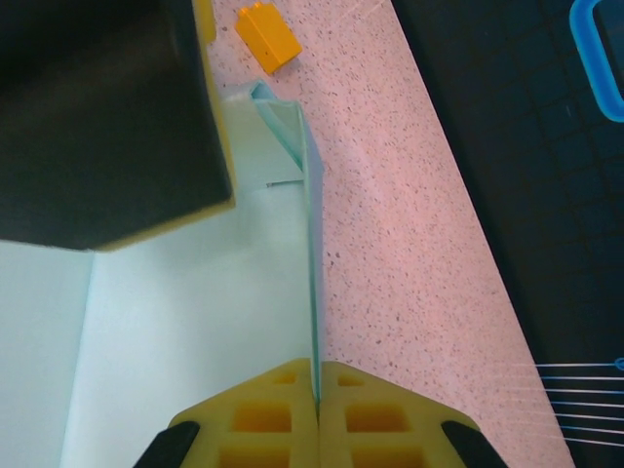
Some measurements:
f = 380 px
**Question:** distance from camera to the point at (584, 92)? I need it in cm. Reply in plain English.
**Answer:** 38.0 cm from the camera.

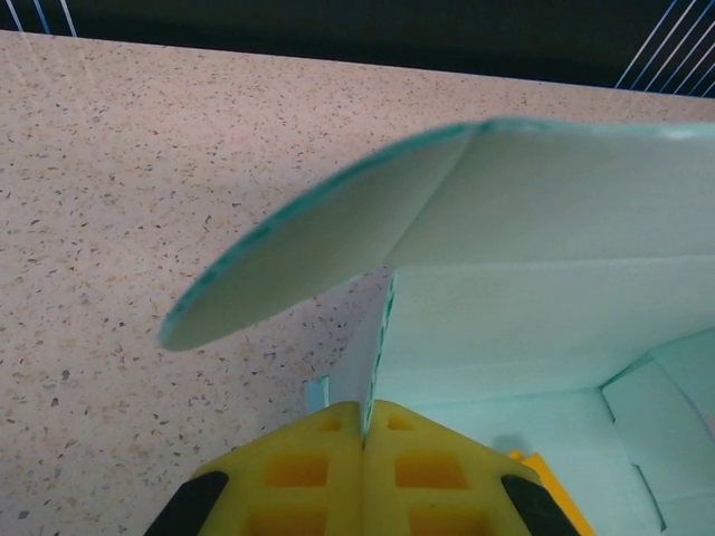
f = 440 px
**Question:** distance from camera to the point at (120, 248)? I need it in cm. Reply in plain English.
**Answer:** 22.5 cm from the camera.

